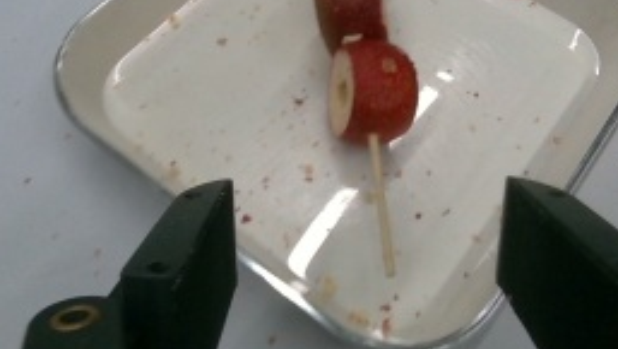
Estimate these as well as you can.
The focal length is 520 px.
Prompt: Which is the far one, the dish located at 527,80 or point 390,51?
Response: The dish located at 527,80 is the farther one.

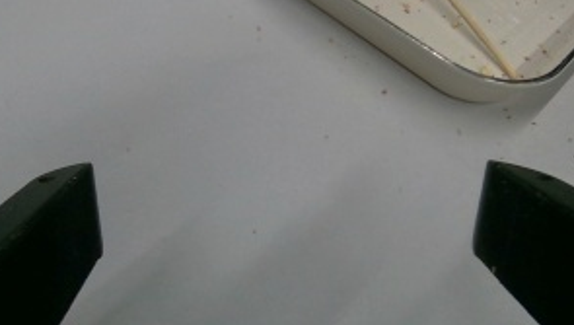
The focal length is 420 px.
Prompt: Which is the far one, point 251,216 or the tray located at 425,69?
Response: The tray located at 425,69 is the farther one.

